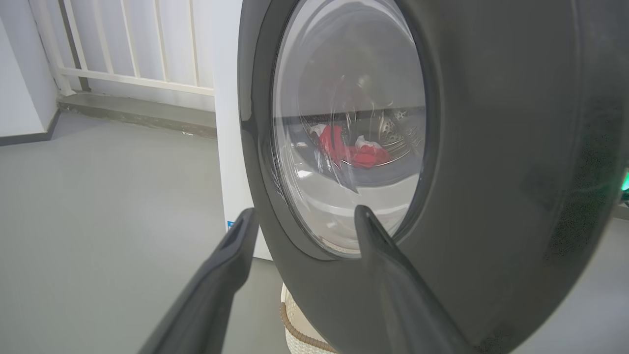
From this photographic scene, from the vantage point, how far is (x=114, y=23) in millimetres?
984

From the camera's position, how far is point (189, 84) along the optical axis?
109.7cm

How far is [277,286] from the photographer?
22.98 inches

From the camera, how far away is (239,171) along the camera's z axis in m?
0.503

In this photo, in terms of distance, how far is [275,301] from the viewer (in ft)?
1.817

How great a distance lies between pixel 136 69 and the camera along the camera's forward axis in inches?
42.44
